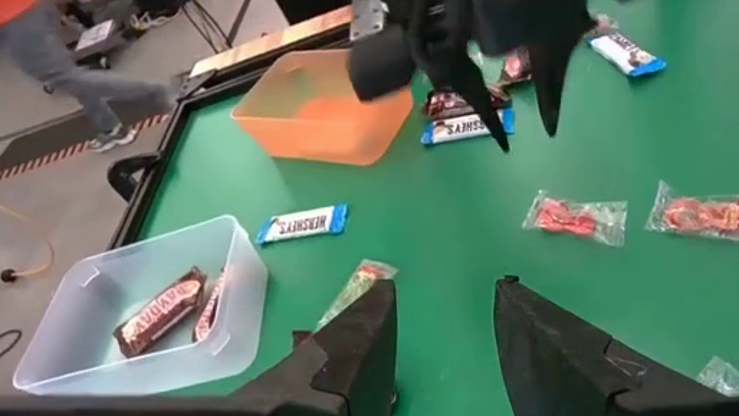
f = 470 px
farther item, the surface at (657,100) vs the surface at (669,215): The surface at (657,100)
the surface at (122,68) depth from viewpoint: 3646 millimetres
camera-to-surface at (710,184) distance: 330 millimetres
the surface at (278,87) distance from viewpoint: 588 millimetres
